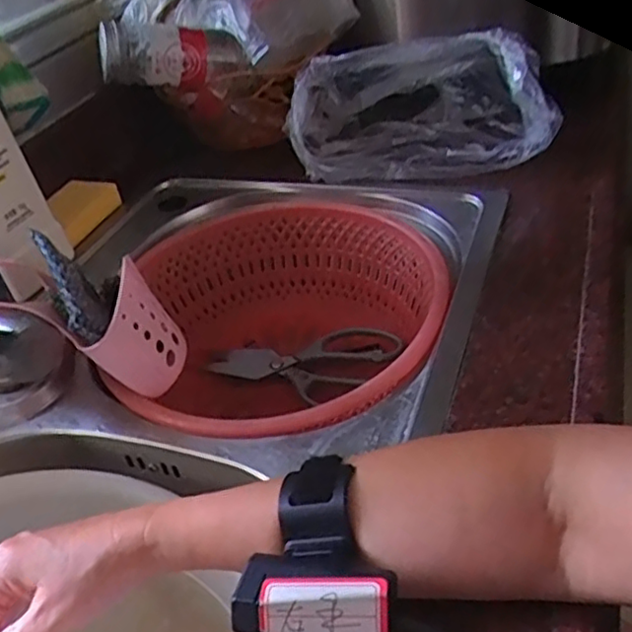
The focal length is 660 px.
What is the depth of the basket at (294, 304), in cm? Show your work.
Edge pixels: (98, 370), (419, 370)
True size ≈ 29.7 cm
Size in the image = 419 − 98 = 321 px
Depth = focal length × true size ÷ size in the image = 660 × 29.7 ÷ 321 = 61.1 cm
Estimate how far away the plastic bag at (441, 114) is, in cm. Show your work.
Edge pixels: (288, 137), (553, 100)
True size ≈ 28.0 cm
Size in the image = √((553 − 288)² + (137 − 100)²) = 268 px
Depth = focal length × true size ÷ size in the image = 660 × 28.0 ÷ 268 = 69.0 cm
